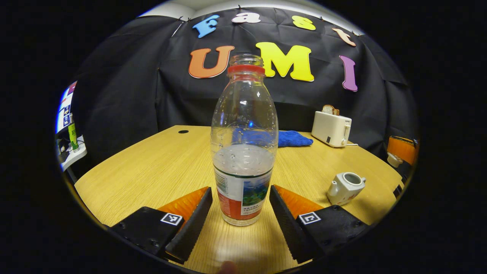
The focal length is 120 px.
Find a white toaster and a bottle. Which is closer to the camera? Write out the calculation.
White toaster: at (332, 126), depth ≈ 39.8 cm
Bottle: at (244, 121), depth ≈ 8.2 cm
Compare the depths: 8.2 < 39.8
Answer: bottle
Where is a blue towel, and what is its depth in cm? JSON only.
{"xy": [291, 139], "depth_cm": 43.4}
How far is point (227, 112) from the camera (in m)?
0.08
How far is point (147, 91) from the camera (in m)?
0.53
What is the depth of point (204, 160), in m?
0.31
